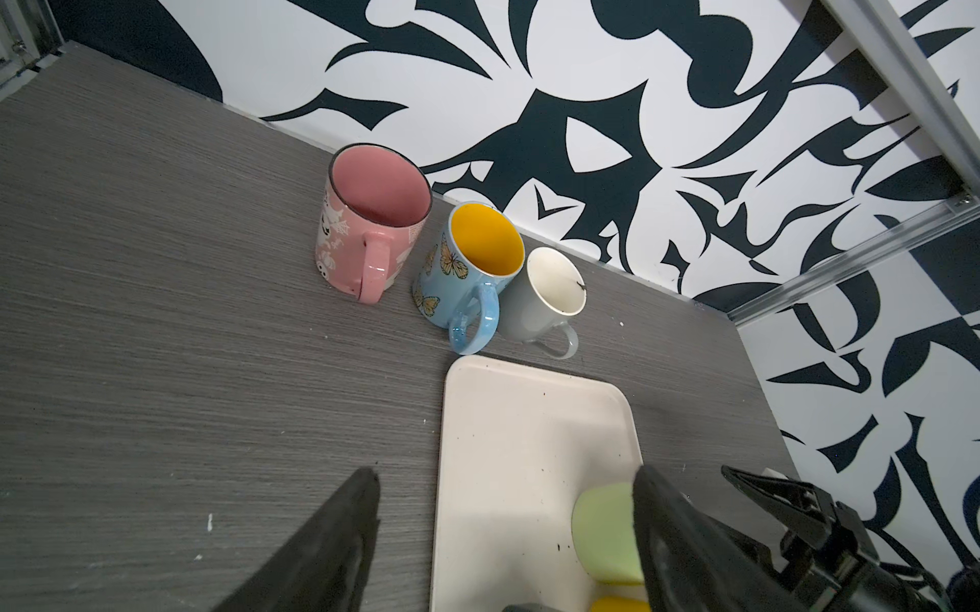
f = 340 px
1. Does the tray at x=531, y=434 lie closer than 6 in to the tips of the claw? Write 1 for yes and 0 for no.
0
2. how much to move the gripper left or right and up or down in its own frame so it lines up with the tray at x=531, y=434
right 1.4 in, then down 8.5 in
